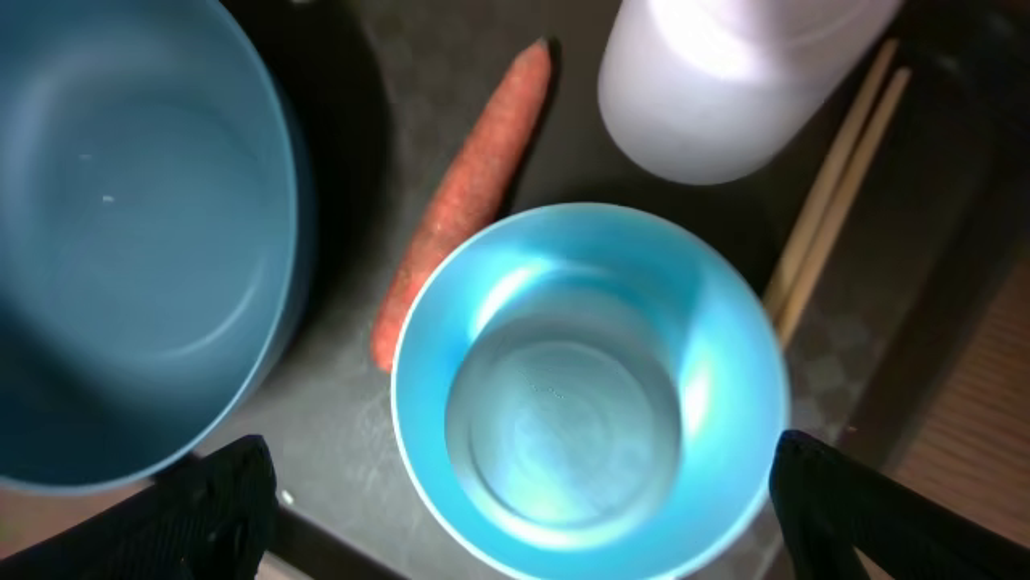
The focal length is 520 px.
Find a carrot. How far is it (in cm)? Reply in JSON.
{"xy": [470, 192], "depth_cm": 19.0}
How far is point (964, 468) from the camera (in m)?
0.188
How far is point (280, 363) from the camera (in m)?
0.227
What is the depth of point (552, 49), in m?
0.203
